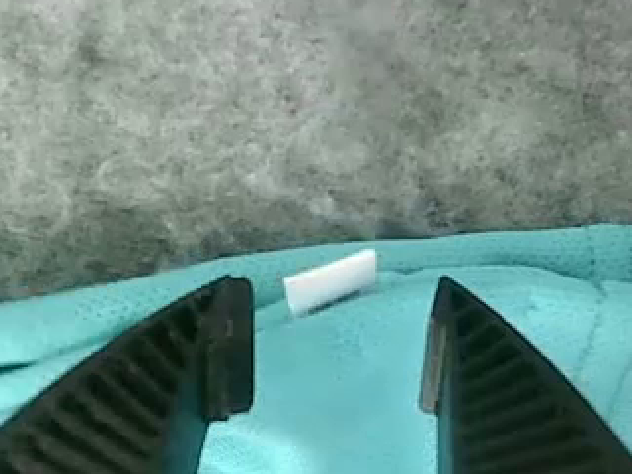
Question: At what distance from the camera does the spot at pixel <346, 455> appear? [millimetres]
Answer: 165 mm.

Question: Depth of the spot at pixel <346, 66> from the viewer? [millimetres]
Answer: The spot at pixel <346, 66> sits about 140 mm away.

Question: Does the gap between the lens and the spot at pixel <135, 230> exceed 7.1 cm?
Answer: Yes.

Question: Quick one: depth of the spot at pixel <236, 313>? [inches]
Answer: The depth is 5 in.

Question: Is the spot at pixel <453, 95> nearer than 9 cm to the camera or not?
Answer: No.

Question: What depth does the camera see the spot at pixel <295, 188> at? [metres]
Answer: Looks like 0.15 m.

